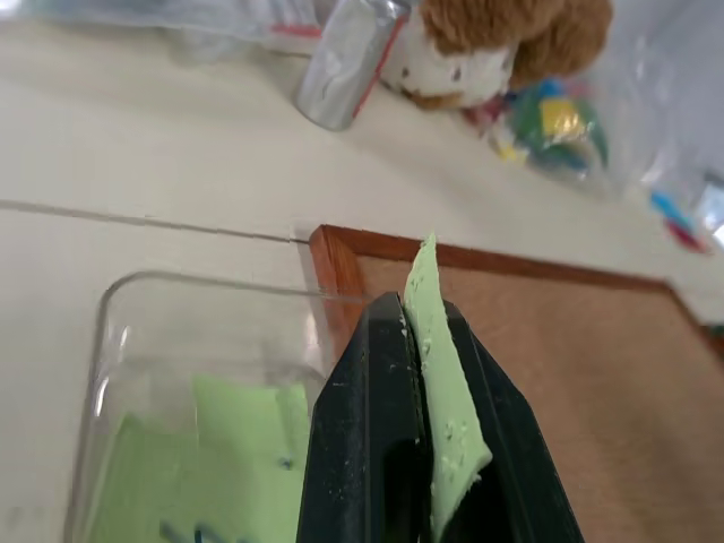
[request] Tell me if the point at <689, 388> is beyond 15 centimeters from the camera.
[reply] Yes.
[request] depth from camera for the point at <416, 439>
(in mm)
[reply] That's 58 millimeters.
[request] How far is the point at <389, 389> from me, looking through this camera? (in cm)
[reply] Depth: 6.5 centimeters.
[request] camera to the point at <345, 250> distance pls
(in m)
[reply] About 0.242 meters.
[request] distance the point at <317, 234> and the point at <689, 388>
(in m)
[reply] The distance is about 0.311 meters.
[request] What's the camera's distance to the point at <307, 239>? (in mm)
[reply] Close to 244 millimeters.
